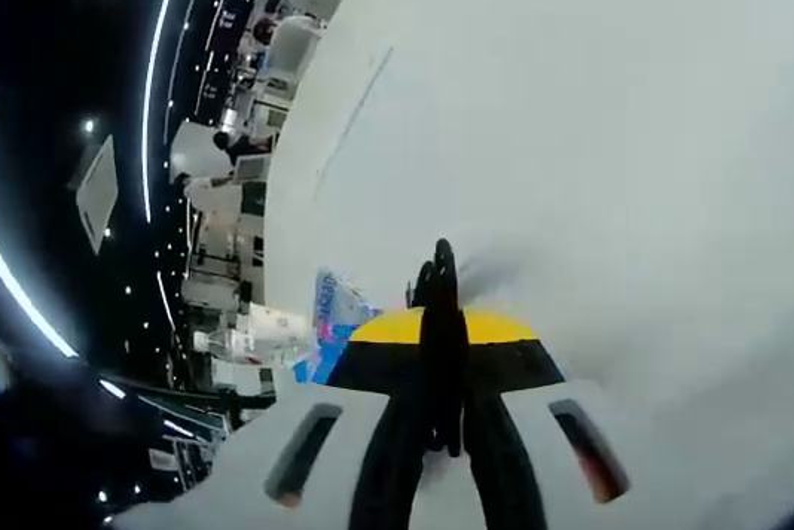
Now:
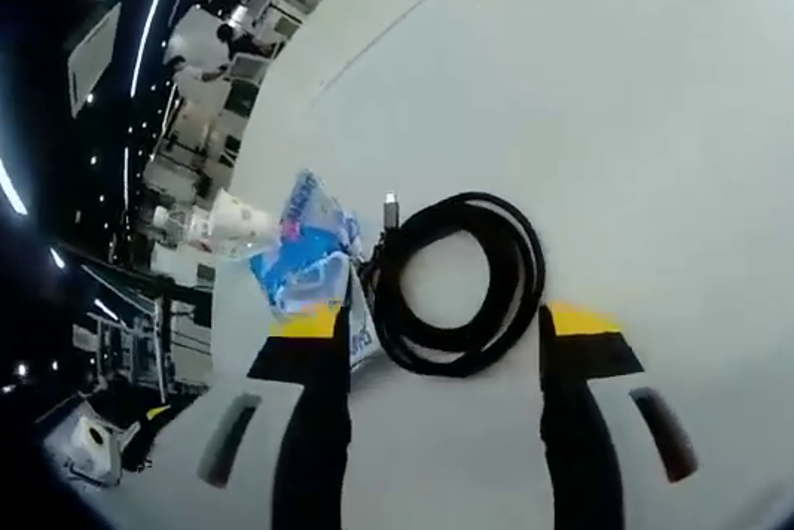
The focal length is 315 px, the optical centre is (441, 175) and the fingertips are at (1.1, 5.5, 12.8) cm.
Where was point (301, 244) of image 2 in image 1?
[336, 344]
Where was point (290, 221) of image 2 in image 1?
[322, 322]
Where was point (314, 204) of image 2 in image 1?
[339, 303]
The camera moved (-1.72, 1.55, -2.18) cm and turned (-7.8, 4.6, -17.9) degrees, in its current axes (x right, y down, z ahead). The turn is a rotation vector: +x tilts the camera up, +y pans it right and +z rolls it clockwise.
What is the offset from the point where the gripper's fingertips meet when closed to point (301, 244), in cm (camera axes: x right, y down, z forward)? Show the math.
Match in image 1: (336, 344)
Lens distortion: too large to triangulate
Estimated depth ~ 25.8 cm
Right of the camera ~ -12.6 cm
Down from the camera ~ 6.2 cm
From the fingertips = (right, down, depth) - fingertips = (-12.6, 6.2, 25.8) - (1.1, 5.5, 12.8) = (-13.7, 0.7, 13.0) cm
Between the fingers? no
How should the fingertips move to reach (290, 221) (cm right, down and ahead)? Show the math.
Match in image 1: (322, 322)
Lens distortion: too large to triangulate
Estimated depth ~ 30.5 cm
Right of the camera ~ -16.0 cm
Down from the camera ~ 4.8 cm
From the fingertips = (right, down, depth) - fingertips = (-16.0, 4.8, 30.5) - (1.1, 5.5, 12.8) = (-17.1, -0.7, 17.7) cm
Between the fingers? no
